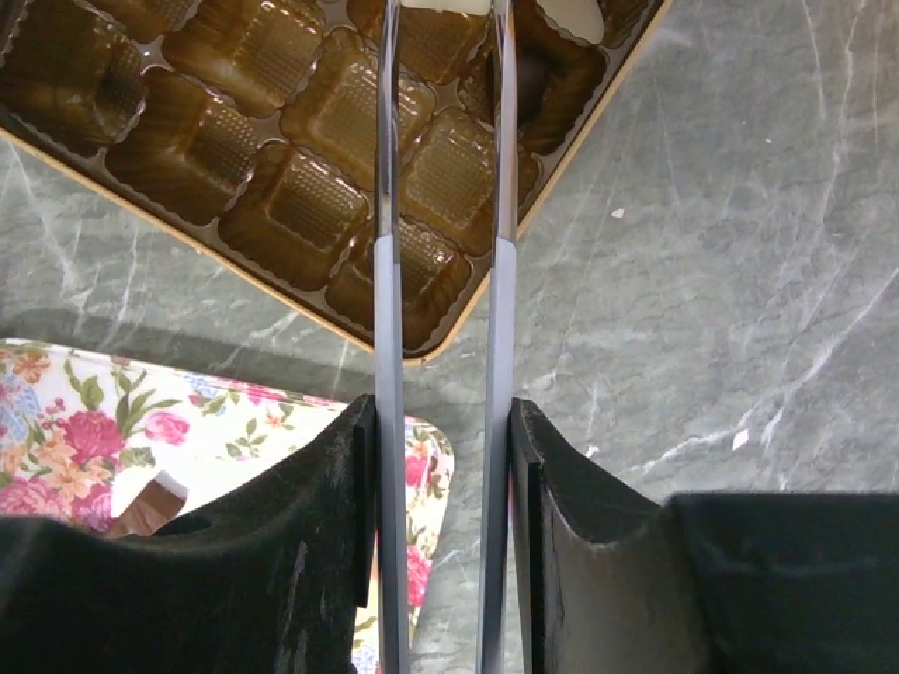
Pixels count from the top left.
Sideways adjustment for the floral tray @ (79, 420), in inches?
6.8 in to the left
How far past the fingertips, in the pointing direction, is the floral tray @ (79, 420), in inches?
about 2.5 in
